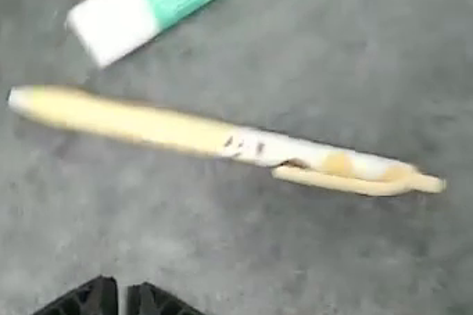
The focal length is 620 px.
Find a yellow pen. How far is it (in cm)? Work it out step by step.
Location: (211, 138)
Edge pixels: (9, 96), (440, 192)
Size in the image = sqrt((440 - 9)**2 + (192 - 96)**2) = 442 px
Actual size ~ 15.8 cm
Depth = focal length * actual size / size in the image = 620 * 15.8 / 442 = 22.2 cm
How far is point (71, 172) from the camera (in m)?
0.212
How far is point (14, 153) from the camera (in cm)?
20.9
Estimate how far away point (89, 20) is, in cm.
20.0
